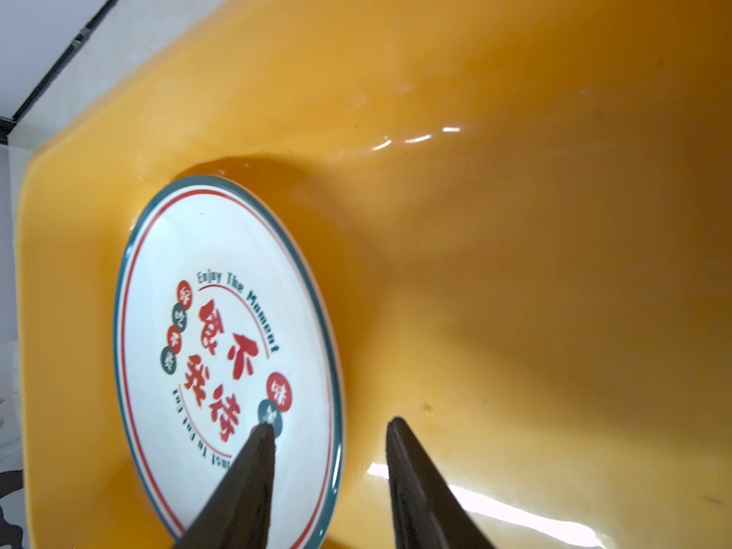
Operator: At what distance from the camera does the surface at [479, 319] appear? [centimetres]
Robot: Roughly 12.0 centimetres from the viewpoint.
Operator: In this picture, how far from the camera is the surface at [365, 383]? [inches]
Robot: Its depth is about 5.6 inches.
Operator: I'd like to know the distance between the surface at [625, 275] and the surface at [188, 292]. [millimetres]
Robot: Around 199 millimetres, point to point.
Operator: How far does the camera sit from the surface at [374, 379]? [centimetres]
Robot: The camera is 14.0 centimetres from the surface at [374, 379].
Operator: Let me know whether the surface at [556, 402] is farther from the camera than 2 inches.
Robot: Yes
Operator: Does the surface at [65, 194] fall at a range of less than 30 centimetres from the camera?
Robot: Yes
